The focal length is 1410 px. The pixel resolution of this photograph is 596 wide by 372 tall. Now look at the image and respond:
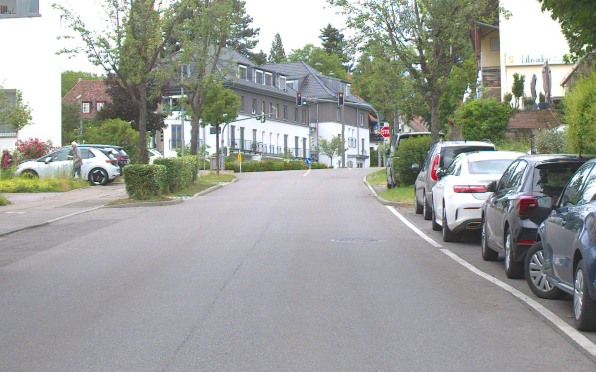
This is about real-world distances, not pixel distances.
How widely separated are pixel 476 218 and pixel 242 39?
114ft

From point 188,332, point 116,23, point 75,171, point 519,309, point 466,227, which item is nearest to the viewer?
point 188,332

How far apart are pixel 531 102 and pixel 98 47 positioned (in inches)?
1410

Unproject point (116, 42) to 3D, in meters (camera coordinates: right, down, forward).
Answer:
(-4.99, -3.92, 38.85)

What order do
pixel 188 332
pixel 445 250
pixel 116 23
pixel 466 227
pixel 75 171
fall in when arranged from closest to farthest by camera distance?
pixel 188 332 → pixel 445 250 → pixel 466 227 → pixel 116 23 → pixel 75 171

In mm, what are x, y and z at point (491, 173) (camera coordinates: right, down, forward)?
(2961, -196, 21610)

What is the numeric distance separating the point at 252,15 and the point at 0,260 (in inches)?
1422

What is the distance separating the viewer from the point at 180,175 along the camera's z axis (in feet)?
150

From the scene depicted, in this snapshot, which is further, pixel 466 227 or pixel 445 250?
pixel 466 227

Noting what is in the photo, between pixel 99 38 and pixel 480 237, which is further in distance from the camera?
pixel 99 38

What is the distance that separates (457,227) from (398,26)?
716 inches

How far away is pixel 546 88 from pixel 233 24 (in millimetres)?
15748

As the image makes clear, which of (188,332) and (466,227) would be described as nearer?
(188,332)

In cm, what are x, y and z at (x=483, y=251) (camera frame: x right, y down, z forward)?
(265, 93, 2010)

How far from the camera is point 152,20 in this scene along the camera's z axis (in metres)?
38.1

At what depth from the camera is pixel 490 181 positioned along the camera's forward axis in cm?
2139

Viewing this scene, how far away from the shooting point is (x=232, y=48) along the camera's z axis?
55.8 metres

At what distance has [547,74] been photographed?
61.8 meters

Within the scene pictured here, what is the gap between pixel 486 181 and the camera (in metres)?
21.4

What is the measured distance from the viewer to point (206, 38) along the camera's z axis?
53.8m

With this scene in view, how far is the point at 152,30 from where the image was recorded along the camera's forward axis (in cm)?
3782

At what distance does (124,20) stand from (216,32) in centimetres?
1541

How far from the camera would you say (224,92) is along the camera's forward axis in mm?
65963
